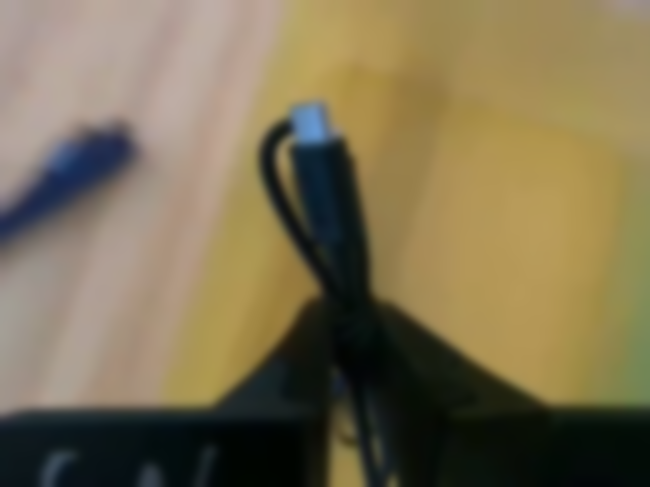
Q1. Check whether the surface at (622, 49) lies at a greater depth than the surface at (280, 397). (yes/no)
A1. Yes.

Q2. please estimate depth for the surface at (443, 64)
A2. ~22.2 centimetres.

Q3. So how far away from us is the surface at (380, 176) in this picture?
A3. ~21.3 centimetres.

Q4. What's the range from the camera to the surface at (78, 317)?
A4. ~19.7 centimetres.

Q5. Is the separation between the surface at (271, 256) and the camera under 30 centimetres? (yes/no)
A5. Yes.

